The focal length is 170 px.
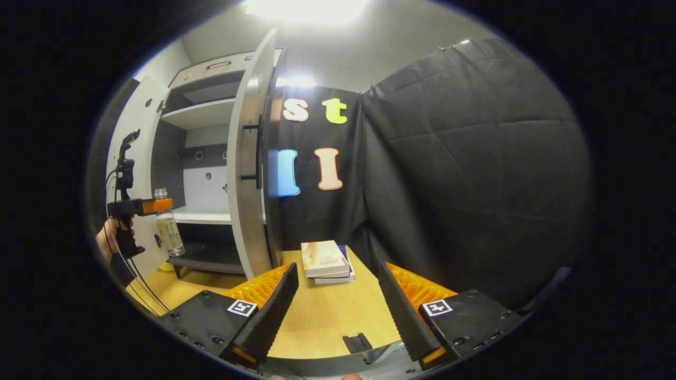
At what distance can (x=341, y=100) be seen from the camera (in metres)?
1.15

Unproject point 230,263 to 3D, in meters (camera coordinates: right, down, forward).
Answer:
(-0.404, 0.294, 0.483)

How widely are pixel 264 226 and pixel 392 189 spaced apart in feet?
2.37

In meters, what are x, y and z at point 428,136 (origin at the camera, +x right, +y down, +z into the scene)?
(0.422, -0.306, 0.666)

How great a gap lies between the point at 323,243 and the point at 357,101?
1.24 metres

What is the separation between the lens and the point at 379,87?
0.97m

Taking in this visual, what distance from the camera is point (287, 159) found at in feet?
2.95

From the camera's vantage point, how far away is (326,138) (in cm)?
107.8

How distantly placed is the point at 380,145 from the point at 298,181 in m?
0.57

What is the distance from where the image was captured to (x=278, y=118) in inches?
25.25

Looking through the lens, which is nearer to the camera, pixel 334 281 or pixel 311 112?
pixel 334 281

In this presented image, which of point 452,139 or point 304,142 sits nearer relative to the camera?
point 452,139

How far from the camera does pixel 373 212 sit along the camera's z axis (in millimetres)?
1055

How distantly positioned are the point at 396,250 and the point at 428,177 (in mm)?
504

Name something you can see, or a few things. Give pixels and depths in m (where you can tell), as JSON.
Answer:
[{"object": "wooden table", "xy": [327, 311], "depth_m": 0.452}, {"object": "small black clip", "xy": [357, 343]}]

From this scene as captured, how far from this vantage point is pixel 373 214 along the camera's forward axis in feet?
3.46

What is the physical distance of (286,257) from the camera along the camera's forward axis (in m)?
0.84

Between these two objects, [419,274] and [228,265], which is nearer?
[228,265]
